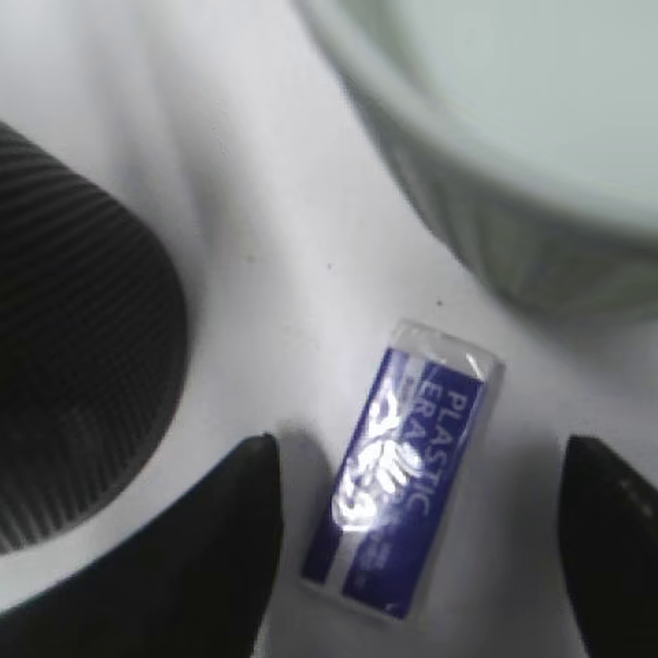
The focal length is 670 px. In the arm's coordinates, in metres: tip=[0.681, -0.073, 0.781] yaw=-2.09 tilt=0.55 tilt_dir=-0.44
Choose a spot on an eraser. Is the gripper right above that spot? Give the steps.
Eraser: pixel (403, 491)
Spot straight below the gripper: (416, 479)
Offset right in the picture ≈ -0.003 m
Offset up in the picture ≈ -0.002 m
Picture right, in the arm's axes = (cos(yaw), sin(yaw)) = (cos(-2.09), sin(-2.09)) = (-0.496, -0.868)
Picture up, in the arm's axes = (-sin(yaw), cos(yaw)) = (0.868, -0.496)
Move = offset right × picture right + offset up × picture up = -0.003 × (-0.496, -0.868) + (-0.002) × (0.868, -0.496) = (0.000, 0.004) m
New position = tip + move = (0.681, -0.073) + (0.000, 0.004) = (0.681, -0.069) m
Distance to move = √(0.000² + 0.004²) = 0.004 m
Lined up (within 0.02 m)? 0.004 < 0.02, so yes
